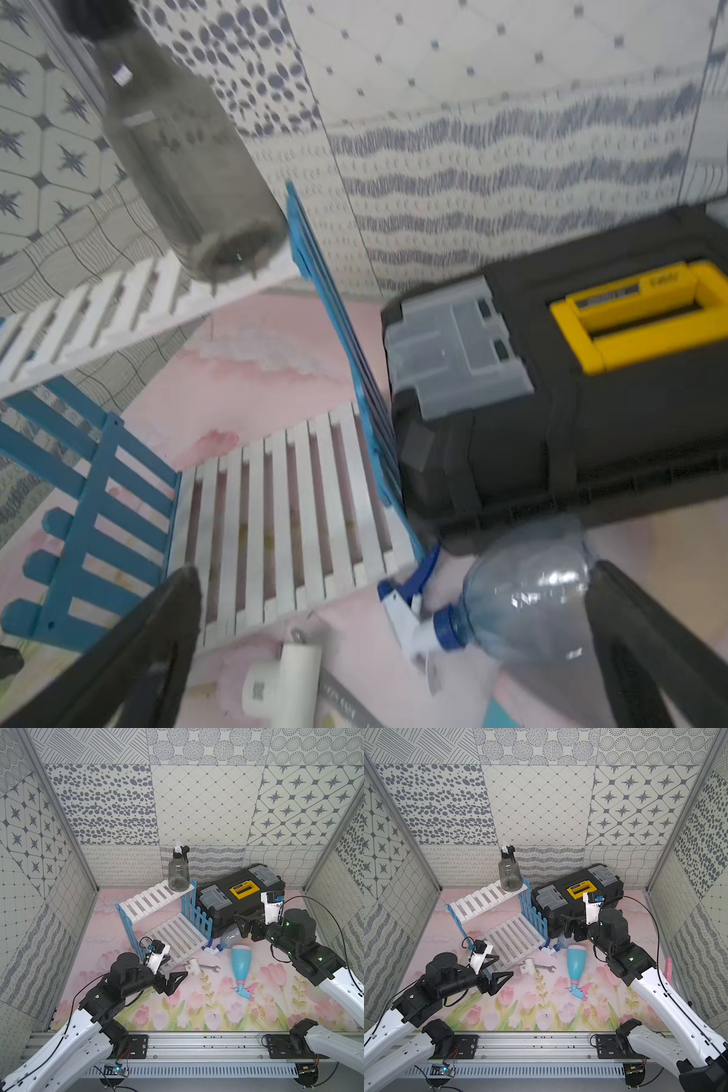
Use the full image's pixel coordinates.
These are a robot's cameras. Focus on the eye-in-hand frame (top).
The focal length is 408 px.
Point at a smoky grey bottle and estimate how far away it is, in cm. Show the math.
Position in the image: (189, 171)
Edges: (117, 156), (215, 97)
Size in the image = sqrt((215 - 117)^2 + (156 - 97)^2) = 114 px
True size: about 6.9 cm
Distance = focal length * true size / size in the image = 408 * 6.9 / 114 = 24.7 cm
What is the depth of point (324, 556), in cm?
42.1
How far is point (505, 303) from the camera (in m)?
0.341
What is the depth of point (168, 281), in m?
0.323
